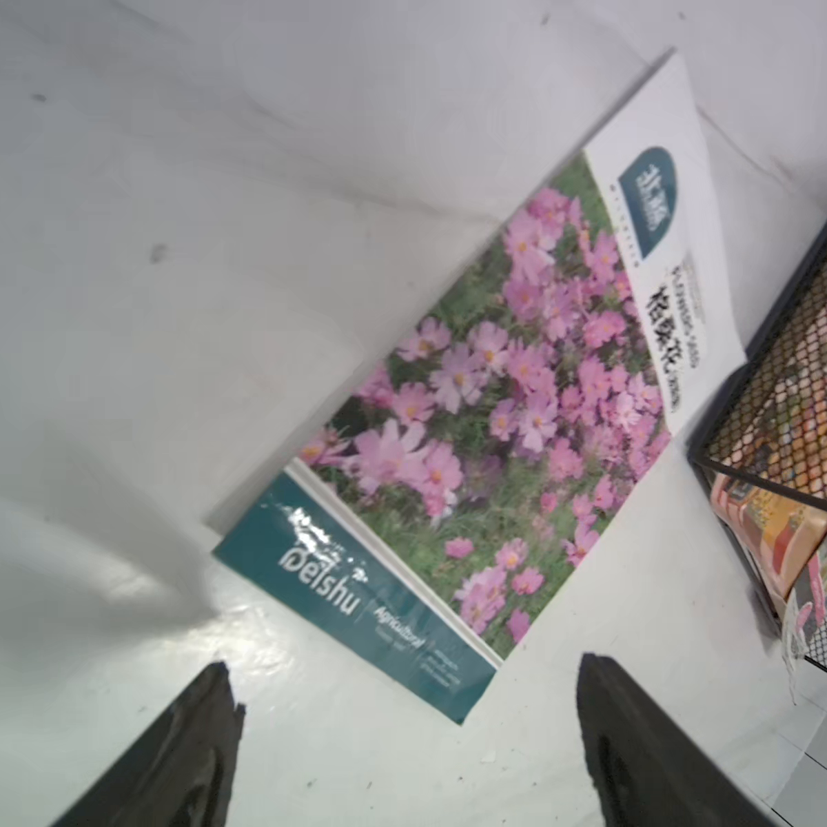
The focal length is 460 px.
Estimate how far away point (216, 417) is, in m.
0.091
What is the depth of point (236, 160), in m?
0.081
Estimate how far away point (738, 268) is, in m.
0.182
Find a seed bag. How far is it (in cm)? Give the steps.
Location: (502, 400)
Edges: (336, 638), (710, 180)
Span in pixels = √((710 - 336)² + (638 - 180)²) = 591 px
Physical span ≈ 18.0 cm
Depth = focal length × physical span / span in pixels = 460 × 18.0 / 591 = 14.0 cm
